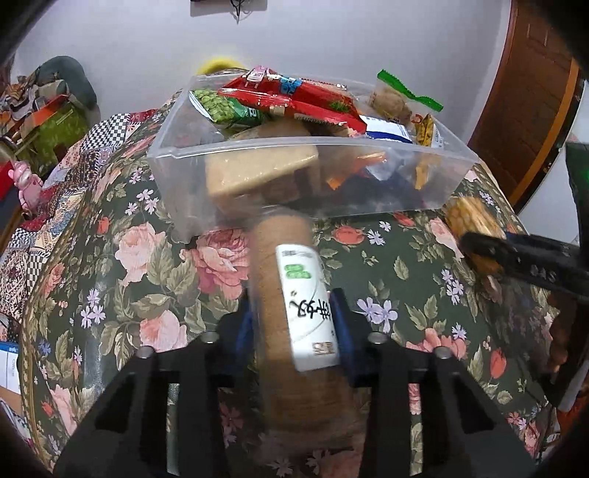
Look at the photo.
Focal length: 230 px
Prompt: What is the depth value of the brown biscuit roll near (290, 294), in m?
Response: Roughly 0.096 m.

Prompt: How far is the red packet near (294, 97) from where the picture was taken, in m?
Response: Looks like 0.118 m.

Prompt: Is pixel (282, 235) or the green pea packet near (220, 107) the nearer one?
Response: Should be pixel (282, 235).

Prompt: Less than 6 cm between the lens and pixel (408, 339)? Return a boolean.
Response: False

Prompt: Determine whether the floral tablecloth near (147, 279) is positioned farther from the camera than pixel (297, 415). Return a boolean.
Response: True

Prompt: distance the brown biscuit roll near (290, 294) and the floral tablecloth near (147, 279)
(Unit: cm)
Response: Around 10.4 cm, point to point.

